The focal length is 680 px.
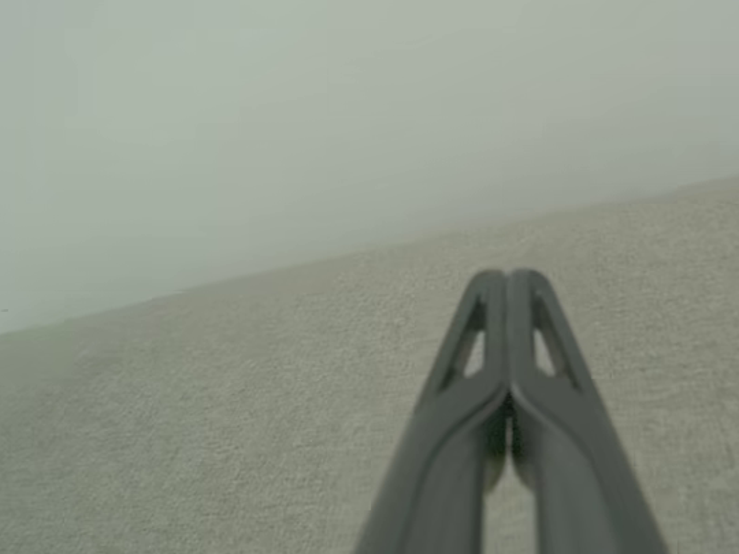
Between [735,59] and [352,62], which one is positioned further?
[352,62]

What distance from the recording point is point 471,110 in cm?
60.8

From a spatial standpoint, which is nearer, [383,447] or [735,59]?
[383,447]

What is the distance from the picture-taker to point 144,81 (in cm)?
68.4

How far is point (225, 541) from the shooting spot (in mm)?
289

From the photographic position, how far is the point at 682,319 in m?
0.29

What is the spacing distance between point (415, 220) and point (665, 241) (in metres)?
0.36

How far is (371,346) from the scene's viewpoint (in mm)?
369

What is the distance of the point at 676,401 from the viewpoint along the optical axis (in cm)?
25.0

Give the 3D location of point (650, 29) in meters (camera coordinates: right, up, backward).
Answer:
(0.236, 0.211, -0.527)

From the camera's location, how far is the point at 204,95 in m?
0.68

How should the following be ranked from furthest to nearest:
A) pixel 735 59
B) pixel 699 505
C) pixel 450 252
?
pixel 735 59, pixel 450 252, pixel 699 505

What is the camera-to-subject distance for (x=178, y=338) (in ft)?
1.56

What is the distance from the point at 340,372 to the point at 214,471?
0.244 ft

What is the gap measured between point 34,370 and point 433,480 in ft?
1.69

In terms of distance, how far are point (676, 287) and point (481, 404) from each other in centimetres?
27.2

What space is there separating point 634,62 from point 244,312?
381 mm

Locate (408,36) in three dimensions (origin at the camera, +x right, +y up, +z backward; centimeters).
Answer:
(3.4, 21.3, -58.8)

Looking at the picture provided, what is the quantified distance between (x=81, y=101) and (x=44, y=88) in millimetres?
38

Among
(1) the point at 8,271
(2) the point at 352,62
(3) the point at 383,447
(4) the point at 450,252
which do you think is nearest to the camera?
(3) the point at 383,447

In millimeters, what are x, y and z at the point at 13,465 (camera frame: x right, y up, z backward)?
(-192, -103, -407)

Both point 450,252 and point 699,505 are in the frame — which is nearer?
point 699,505

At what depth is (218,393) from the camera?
1.276 ft
